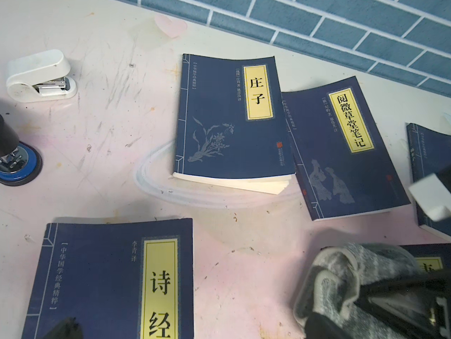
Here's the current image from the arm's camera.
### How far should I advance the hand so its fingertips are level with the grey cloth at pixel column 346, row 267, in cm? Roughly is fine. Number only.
11

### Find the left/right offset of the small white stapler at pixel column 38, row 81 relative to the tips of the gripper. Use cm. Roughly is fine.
left by 16

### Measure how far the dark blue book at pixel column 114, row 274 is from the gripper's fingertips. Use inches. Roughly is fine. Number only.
5

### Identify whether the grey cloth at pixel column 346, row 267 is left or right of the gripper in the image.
right

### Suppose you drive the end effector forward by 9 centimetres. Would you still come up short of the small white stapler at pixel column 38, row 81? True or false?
true

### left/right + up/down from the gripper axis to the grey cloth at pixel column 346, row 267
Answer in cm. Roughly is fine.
right by 15, then down by 8

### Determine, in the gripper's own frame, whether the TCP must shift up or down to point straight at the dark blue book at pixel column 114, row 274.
down

